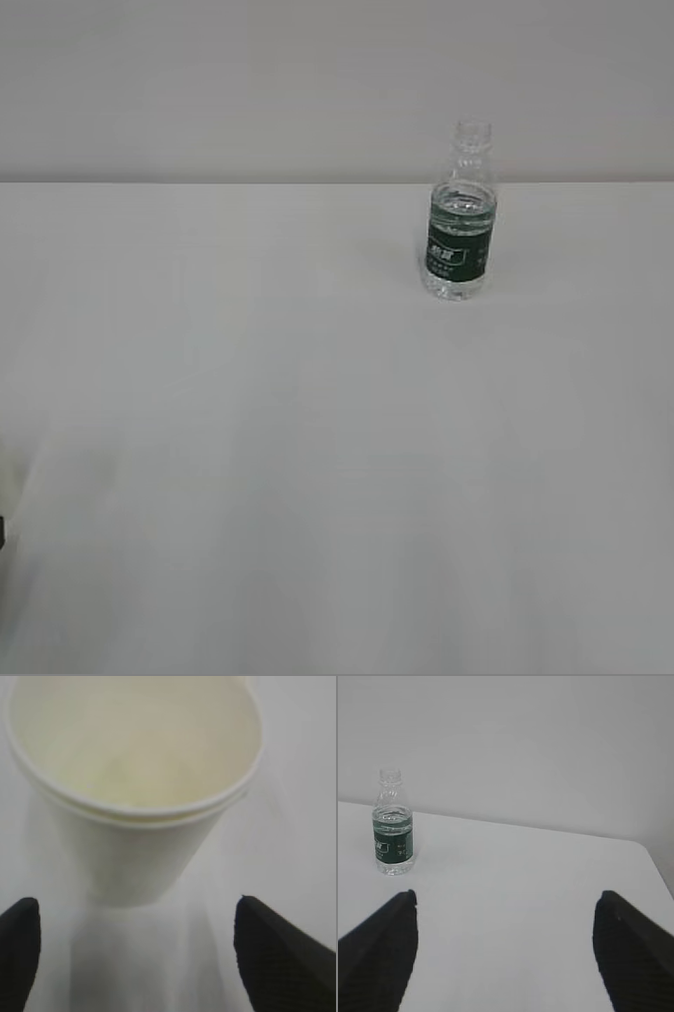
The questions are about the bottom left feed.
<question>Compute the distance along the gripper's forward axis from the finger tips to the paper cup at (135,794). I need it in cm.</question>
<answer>6.5</answer>
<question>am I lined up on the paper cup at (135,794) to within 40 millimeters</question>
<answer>yes</answer>
